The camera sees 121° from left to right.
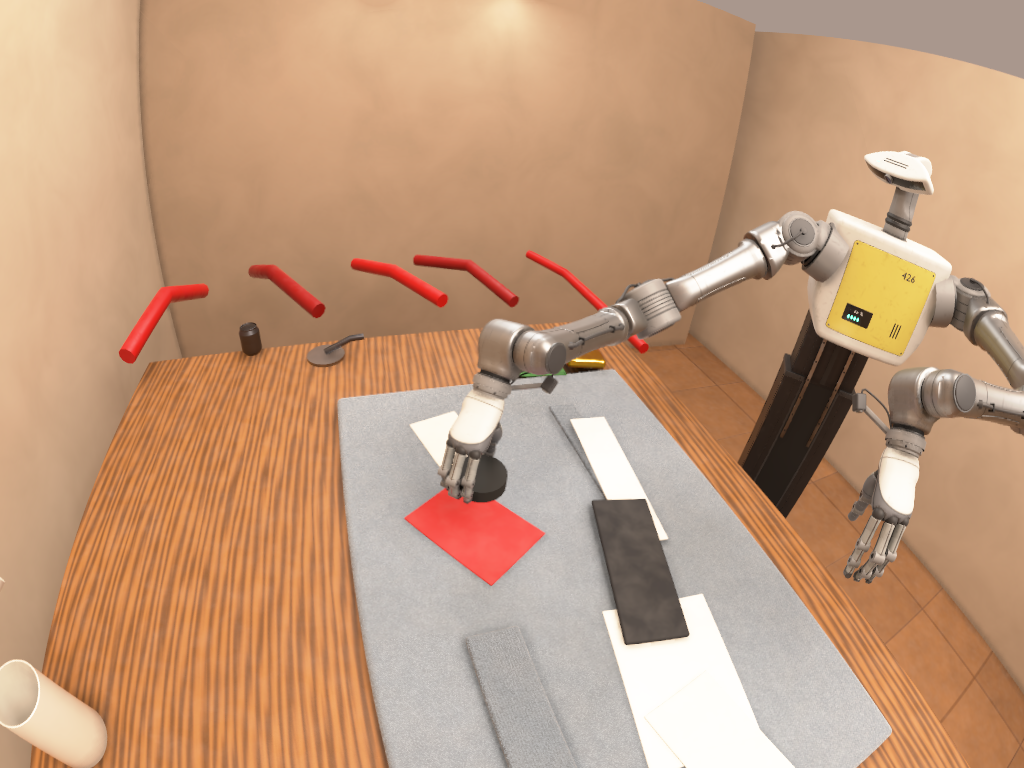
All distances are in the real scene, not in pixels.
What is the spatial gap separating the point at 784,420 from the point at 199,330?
2.568 meters

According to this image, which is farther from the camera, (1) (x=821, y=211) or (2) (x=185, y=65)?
(1) (x=821, y=211)

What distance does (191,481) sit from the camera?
913 millimetres

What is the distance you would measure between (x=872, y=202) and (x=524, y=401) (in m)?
2.068

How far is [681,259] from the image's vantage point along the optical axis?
284.0 centimetres

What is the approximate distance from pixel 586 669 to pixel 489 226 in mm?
2103

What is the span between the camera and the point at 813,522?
75.65 inches

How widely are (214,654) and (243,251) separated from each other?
191.6cm

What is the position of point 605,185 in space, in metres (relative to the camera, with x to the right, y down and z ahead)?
(0.497, -1.056, 2.409)

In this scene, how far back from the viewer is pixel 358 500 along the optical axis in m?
0.914

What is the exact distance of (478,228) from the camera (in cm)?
233.9

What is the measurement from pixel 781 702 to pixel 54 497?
1.763 metres

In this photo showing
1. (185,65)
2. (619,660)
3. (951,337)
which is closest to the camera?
(619,660)

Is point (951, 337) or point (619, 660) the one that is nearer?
point (619, 660)

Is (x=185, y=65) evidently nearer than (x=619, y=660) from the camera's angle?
No

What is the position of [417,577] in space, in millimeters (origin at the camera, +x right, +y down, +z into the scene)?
(-163, 335, 785)

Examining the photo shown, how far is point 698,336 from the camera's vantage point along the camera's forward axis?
332.4cm

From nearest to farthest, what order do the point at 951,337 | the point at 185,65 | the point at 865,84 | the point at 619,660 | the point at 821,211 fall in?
the point at 619,660 < the point at 185,65 < the point at 951,337 < the point at 865,84 < the point at 821,211

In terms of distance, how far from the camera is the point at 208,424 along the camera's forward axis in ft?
3.523

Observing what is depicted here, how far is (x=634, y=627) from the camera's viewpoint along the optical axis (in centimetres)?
72.0

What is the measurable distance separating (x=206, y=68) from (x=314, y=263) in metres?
1.084

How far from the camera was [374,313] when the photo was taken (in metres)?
2.417

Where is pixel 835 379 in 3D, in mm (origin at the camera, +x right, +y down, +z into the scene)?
(900, -13, 1147)
